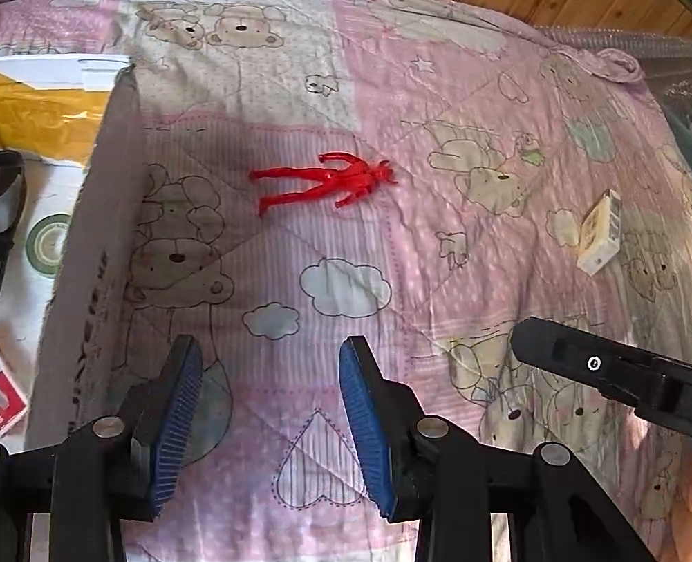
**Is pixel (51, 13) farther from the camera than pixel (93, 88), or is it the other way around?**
Pixel (51, 13).

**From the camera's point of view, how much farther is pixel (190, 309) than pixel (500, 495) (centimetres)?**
20.1 centimetres.

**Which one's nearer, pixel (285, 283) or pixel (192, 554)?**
Pixel (192, 554).

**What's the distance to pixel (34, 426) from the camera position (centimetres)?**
12.3 centimetres.

